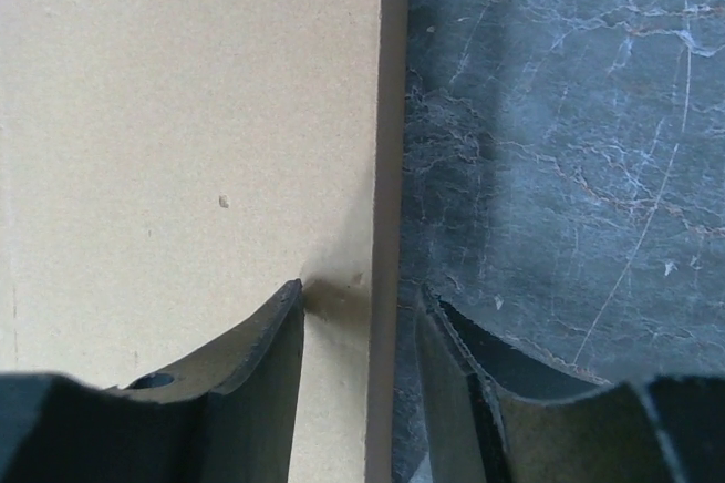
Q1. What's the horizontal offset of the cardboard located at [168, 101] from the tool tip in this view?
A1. 7.3 cm left

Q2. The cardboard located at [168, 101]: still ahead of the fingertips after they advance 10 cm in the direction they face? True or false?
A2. false

